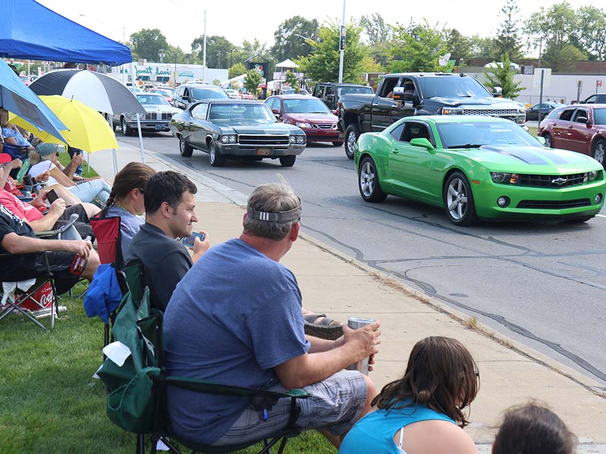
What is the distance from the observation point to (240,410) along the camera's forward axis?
10.2ft

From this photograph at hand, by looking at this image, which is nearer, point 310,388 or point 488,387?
point 310,388

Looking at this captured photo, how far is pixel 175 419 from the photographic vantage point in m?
3.12

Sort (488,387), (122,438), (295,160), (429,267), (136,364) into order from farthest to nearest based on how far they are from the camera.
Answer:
(295,160) → (429,267) → (488,387) → (122,438) → (136,364)

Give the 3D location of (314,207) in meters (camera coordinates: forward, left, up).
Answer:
(13.33, -0.19, 0.34)

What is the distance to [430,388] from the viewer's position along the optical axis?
2.77 meters

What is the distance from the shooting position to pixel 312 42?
4738cm

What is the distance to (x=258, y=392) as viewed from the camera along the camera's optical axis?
3058 millimetres

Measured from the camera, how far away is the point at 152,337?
3062 millimetres

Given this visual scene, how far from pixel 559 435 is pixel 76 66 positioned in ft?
72.6

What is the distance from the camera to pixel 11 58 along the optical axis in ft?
35.6

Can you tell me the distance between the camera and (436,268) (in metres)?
8.76

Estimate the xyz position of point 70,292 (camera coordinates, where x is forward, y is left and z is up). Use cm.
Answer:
(673, 199, -56)

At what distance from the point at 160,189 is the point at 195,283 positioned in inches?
44.2

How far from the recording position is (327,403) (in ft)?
10.8

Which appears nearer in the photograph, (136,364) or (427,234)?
(136,364)

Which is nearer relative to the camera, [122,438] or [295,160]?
[122,438]

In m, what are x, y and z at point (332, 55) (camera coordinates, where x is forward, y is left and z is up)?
(50.01, -1.90, 10.90)

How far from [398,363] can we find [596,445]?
4.96 ft

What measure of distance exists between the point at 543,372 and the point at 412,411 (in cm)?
288

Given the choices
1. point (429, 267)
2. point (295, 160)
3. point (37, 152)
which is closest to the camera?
point (429, 267)

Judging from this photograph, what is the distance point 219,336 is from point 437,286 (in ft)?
17.2

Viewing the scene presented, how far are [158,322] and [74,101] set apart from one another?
7890 mm
